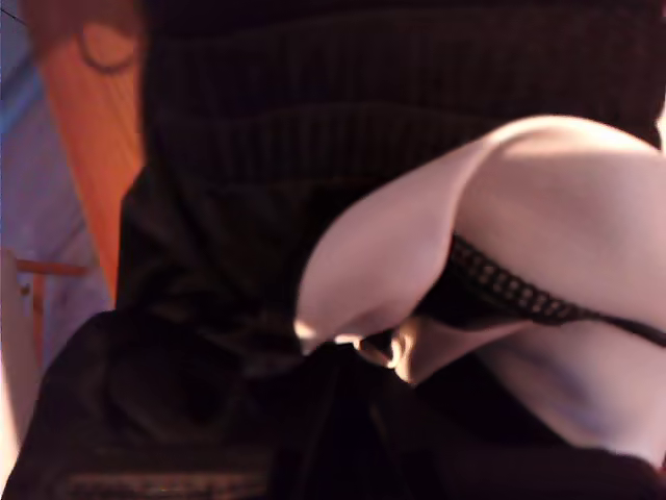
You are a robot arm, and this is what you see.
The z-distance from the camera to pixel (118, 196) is 0.260 meters.
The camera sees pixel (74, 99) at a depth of 0.309 meters.
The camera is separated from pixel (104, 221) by 0.260 meters.
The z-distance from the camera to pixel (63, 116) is 0.309 meters.
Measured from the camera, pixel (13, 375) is 0.266 meters away.
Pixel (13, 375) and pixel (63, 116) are 0.163 meters apart.
